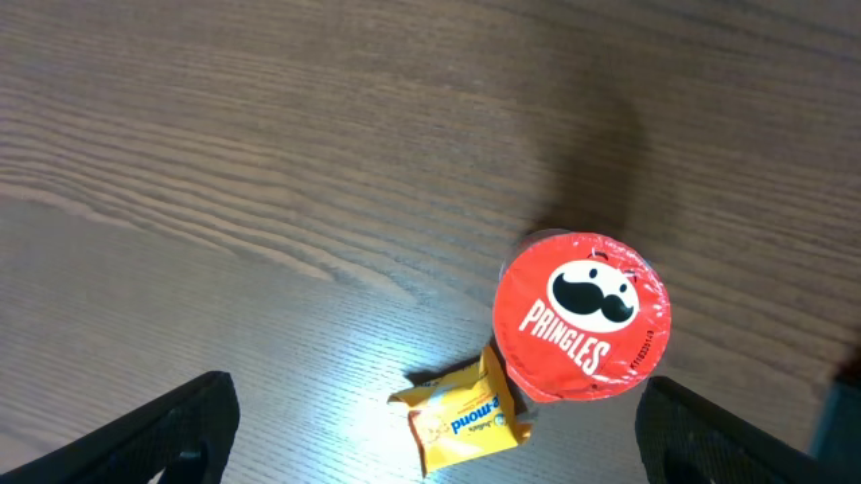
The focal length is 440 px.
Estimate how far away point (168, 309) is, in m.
0.325
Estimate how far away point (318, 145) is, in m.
0.300
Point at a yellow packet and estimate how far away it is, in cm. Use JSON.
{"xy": [462, 417], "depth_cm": 26.2}
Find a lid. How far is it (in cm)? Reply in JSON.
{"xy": [581, 307], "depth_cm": 18.1}
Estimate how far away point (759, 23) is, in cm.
25.1
